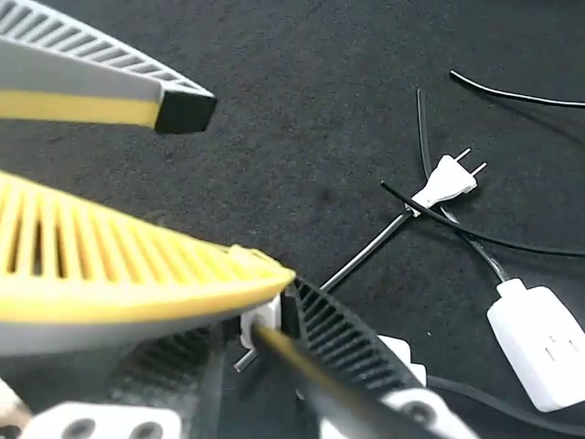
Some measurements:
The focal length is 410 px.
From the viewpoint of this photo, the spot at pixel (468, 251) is 220mm away.
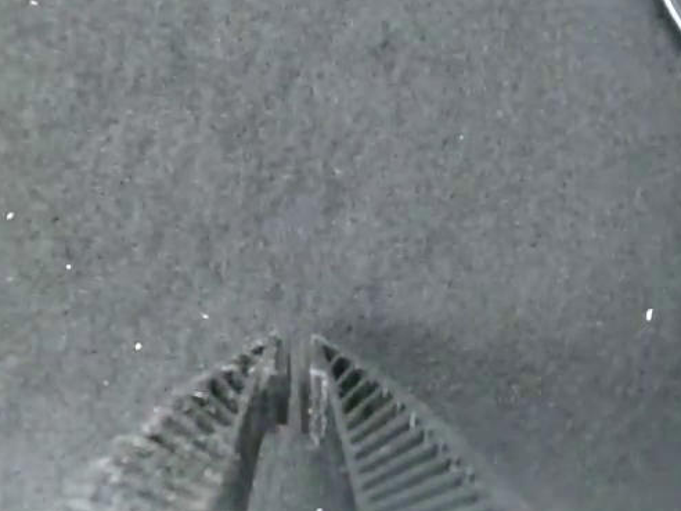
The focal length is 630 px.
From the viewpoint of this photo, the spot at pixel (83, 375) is 134mm away.
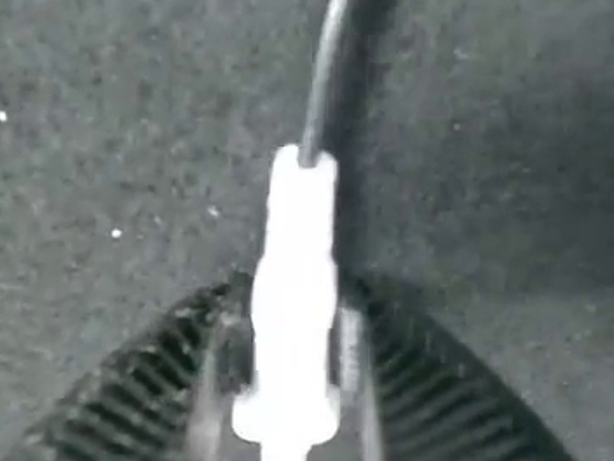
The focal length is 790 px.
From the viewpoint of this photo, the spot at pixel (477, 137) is 107mm away.
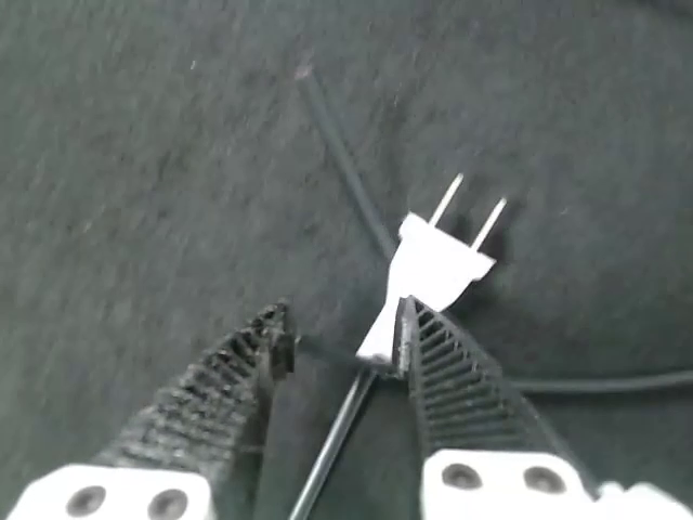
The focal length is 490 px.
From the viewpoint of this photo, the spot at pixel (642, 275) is 129mm away.
